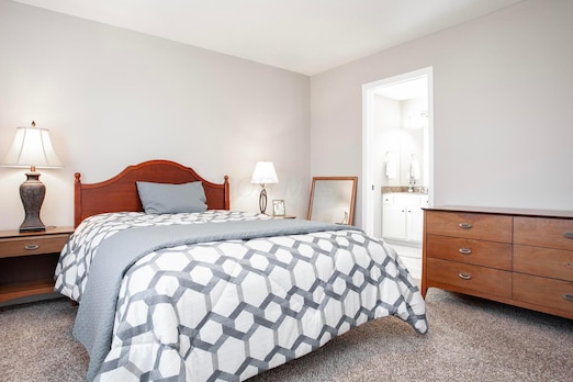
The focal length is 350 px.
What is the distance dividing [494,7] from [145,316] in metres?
3.41

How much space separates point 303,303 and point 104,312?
869 millimetres

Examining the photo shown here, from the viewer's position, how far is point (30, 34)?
2.69 m

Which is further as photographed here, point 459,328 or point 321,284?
point 459,328

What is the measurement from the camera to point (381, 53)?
3875 mm

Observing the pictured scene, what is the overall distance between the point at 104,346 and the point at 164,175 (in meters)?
2.24

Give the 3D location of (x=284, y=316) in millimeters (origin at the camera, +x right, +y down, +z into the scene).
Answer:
(-11, 570, 1610)

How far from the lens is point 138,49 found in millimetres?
3239

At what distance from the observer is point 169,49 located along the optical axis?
344 centimetres

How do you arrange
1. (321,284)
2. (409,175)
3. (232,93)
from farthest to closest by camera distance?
1. (409,175)
2. (232,93)
3. (321,284)

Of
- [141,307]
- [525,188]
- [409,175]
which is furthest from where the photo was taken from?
[409,175]

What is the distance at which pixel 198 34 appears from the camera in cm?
334

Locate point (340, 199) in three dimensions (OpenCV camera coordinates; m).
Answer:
(0.65, 0.10, 4.32)

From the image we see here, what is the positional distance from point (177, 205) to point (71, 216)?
34.8 inches

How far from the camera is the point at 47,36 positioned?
2771 millimetres

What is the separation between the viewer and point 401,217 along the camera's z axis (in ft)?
17.5

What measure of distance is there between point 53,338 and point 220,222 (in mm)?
1215

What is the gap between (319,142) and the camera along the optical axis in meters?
4.61

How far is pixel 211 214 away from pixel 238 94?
65.4 inches

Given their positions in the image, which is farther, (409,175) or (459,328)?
(409,175)

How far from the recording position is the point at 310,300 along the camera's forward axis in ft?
5.65

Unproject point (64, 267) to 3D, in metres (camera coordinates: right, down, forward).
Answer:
(-1.53, 0.52, 2.34)

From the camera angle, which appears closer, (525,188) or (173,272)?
(173,272)
